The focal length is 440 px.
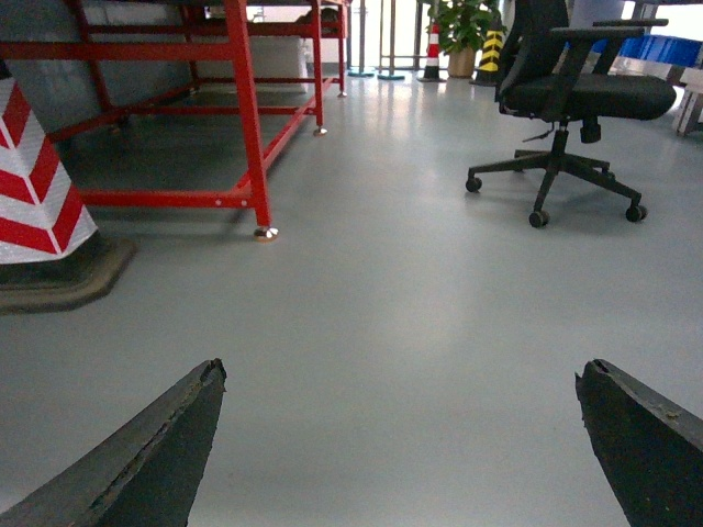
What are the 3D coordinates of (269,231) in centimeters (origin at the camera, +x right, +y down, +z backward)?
(-29.2, -13.9, -142.9)

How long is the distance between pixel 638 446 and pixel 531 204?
1749 millimetres

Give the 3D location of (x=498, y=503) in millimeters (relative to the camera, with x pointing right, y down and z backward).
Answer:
(213, 355, -674)

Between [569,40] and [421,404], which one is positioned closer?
[421,404]

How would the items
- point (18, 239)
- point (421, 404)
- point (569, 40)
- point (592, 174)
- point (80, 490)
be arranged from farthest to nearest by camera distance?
point (592, 174)
point (569, 40)
point (18, 239)
point (421, 404)
point (80, 490)

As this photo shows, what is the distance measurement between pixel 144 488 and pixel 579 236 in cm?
159.6

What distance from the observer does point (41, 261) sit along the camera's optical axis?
1109 millimetres

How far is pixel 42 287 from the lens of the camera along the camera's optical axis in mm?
1122

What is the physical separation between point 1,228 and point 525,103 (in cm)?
156.0

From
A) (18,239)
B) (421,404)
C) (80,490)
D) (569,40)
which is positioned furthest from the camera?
(569,40)

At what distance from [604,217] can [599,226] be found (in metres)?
0.095

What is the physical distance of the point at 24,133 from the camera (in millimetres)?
1037

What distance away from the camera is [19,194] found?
1039mm

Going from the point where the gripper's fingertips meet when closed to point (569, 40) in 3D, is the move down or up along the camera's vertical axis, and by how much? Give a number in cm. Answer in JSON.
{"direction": "up", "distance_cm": 71.5}

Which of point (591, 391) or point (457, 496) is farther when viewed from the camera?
point (457, 496)

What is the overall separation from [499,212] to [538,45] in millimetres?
567

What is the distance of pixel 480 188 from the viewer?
1.816 meters

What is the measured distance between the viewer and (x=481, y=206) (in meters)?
1.668

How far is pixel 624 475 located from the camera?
8.4 cm

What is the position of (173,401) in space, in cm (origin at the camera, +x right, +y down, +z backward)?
(-3.6, 2.5, -8.4)

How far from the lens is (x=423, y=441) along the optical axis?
0.767 meters

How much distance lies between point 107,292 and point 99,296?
0.025 metres

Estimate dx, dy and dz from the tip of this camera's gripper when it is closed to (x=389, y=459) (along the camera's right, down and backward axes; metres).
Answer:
(0.041, 0.291, -0.638)

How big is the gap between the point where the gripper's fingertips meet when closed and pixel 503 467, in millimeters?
729

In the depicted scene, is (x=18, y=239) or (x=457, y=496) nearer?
(x=457, y=496)

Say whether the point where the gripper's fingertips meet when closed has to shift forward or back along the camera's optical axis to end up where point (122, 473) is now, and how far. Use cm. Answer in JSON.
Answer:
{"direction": "back", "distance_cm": 3.4}

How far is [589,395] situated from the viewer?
0.310 feet
